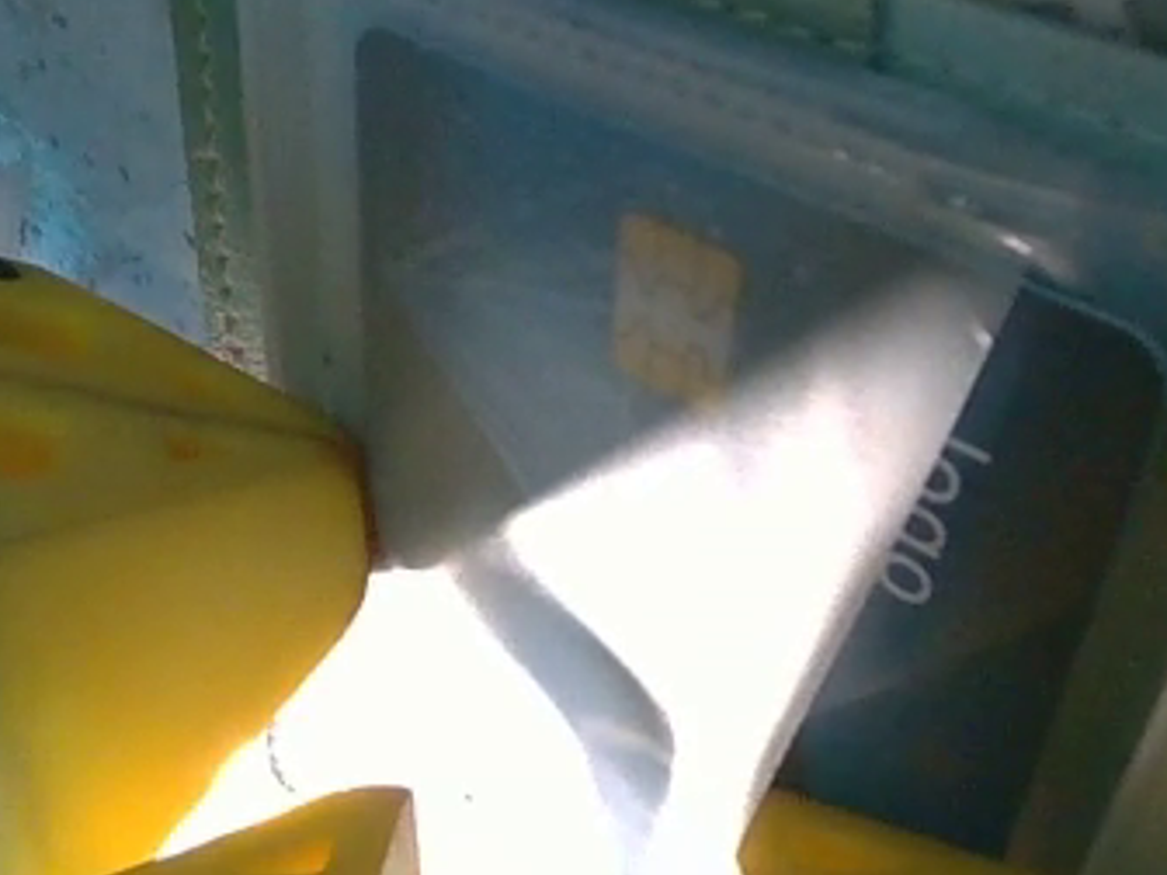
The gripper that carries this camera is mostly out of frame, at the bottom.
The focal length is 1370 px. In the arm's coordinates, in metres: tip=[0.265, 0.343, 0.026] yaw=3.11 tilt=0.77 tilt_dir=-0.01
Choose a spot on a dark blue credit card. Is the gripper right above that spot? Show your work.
Dark blue credit card: pixel (949, 546)
Spot straight below the gripper: (631, 790)
Gap right in the image ≈ 0.021 m
Gap up in the image ≈ 0.032 m
Image right, in the arm's axes = (cos(yaw), sin(yaw)) = (cos(3.11), sin(3.11)) = (-1.000, 0.032)
Image up, in the arm's axes = (-sin(yaw), cos(yaw)) = (-0.032, -1.000)
Move = gap right × image right + gap up × image up = 0.021 × (-1.000, 0.032) + 0.032 × (-0.032, -1.000) = (-0.022, -0.031) m
Target = tip + move = (0.265, 0.343) + (-0.022, -0.031) = (0.243, 0.312) m
Length of the move = √((-0.022)² + (-0.031)²) = 0.038 m
Lined up (within 0.02 m)? 0.038 ≥ 0.02, so no
